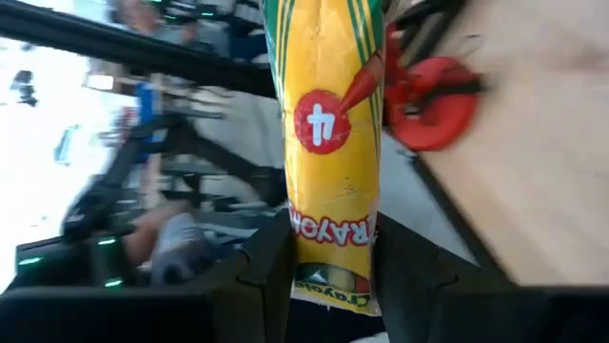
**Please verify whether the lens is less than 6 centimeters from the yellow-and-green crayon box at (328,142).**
no

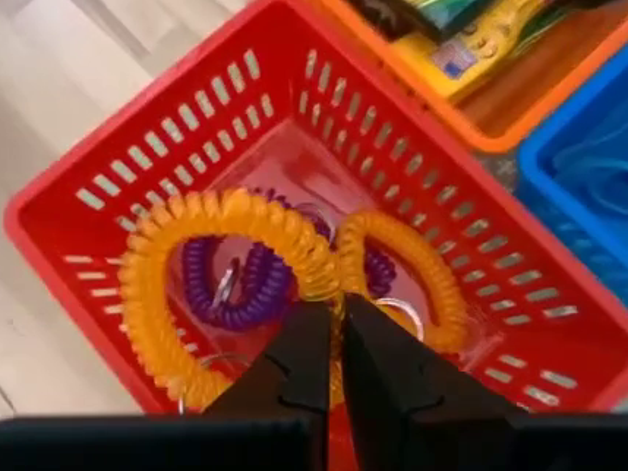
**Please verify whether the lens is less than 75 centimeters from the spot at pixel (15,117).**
yes

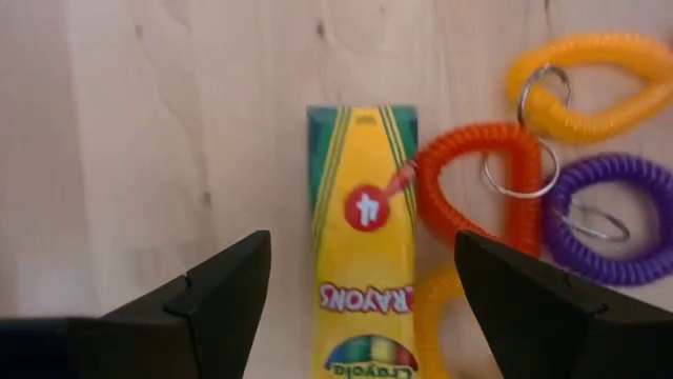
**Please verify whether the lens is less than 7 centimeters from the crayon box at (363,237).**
no

